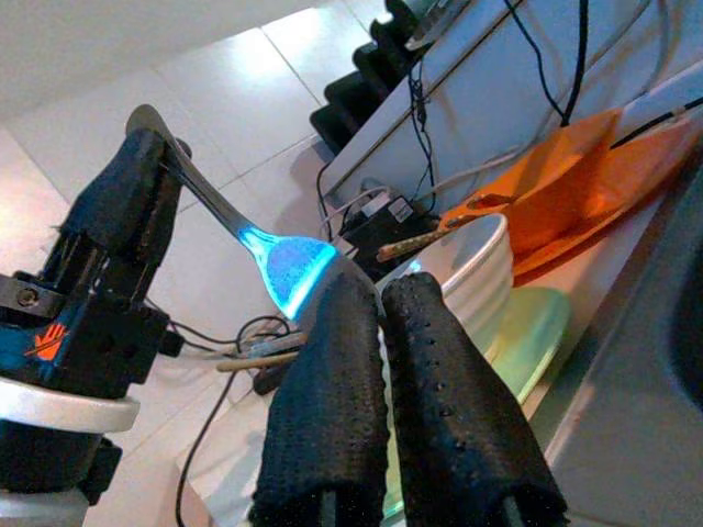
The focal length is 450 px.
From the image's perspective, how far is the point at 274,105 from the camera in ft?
3.271

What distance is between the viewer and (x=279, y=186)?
94.7 cm

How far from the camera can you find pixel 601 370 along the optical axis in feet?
0.694

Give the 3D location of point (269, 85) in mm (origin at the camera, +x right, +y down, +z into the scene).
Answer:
(-189, -397, 1007)

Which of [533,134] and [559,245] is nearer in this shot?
[559,245]

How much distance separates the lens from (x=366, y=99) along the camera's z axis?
33.06 inches

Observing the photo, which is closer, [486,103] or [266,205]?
[486,103]

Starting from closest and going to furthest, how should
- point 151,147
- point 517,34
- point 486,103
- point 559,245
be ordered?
point 151,147 < point 559,245 < point 517,34 < point 486,103

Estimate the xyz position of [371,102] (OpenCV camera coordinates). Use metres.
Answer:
(0.038, -0.297, 0.840)

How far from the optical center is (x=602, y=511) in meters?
0.151

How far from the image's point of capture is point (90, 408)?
0.151m

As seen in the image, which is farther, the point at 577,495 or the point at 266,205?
the point at 266,205

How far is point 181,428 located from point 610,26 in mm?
808

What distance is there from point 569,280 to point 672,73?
30.3 centimetres

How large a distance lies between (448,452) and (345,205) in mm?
900

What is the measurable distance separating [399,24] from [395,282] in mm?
685

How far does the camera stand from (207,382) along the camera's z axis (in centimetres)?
76.7

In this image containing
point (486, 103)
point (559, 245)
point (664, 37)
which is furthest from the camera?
point (486, 103)

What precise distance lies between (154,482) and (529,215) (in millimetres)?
686

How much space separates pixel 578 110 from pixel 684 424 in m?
0.464

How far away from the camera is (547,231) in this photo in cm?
37.8

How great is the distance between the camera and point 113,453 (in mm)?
183

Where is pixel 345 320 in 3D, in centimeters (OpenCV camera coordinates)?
(-0.1, 1.1, 7.7)
